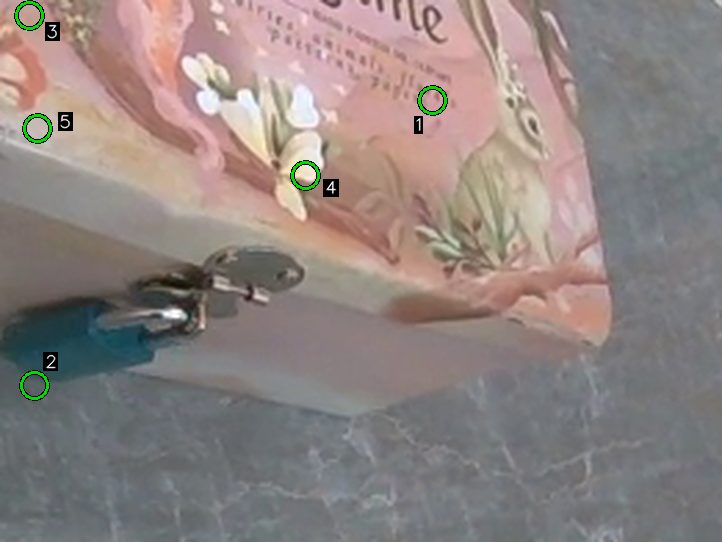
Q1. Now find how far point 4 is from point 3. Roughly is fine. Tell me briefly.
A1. About 6 centimetres.

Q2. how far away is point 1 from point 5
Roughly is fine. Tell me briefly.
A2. About 12 centimetres.

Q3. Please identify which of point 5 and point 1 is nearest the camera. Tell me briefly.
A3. Point 5.

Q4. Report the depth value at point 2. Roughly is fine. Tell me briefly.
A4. Roughly 25 centimetres.

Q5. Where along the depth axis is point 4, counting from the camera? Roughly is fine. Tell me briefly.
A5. 22 centimetres from the camera.

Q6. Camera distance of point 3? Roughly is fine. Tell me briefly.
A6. About 18 centimetres from the camera.

